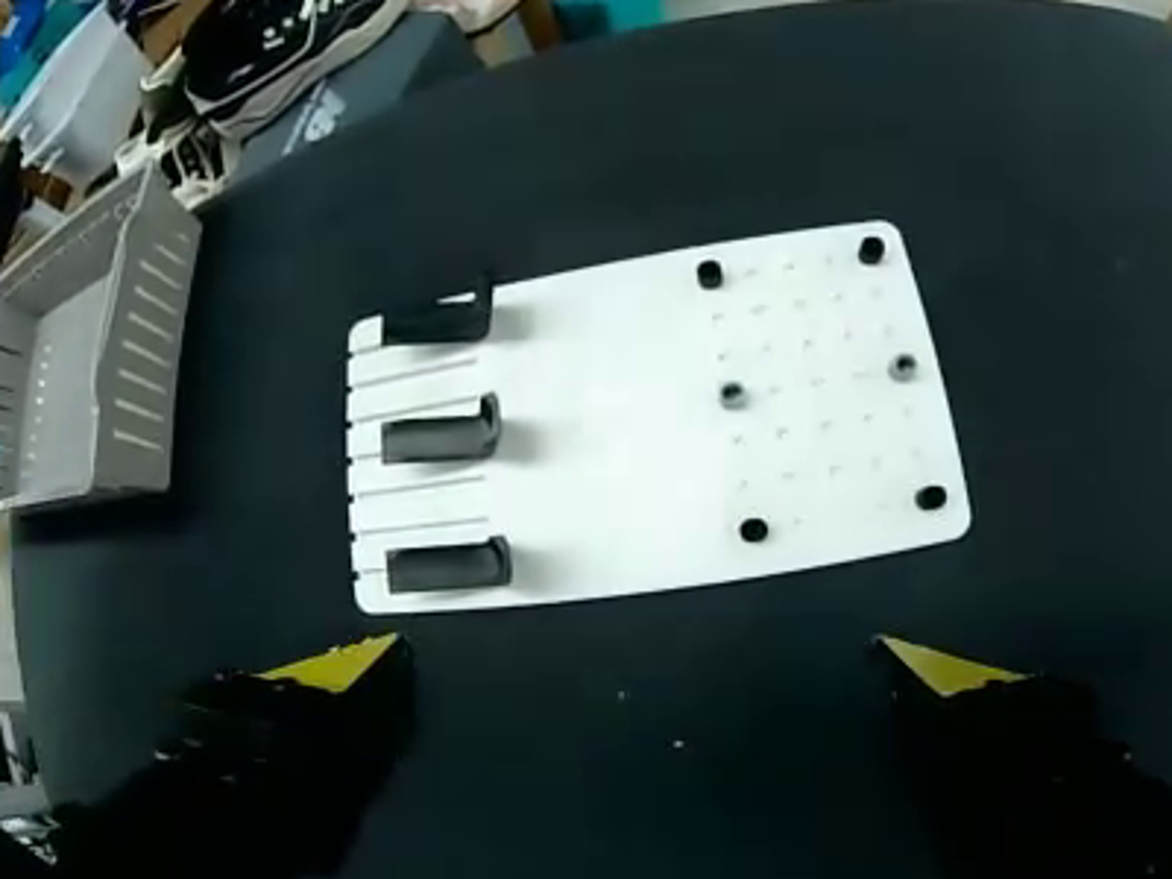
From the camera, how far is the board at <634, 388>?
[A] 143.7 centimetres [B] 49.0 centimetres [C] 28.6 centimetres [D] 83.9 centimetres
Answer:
C
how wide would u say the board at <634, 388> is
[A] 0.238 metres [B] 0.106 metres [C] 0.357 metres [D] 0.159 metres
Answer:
D
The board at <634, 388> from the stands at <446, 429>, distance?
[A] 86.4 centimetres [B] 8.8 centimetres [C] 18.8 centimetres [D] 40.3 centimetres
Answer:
B
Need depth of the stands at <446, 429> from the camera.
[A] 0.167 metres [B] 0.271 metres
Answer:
B
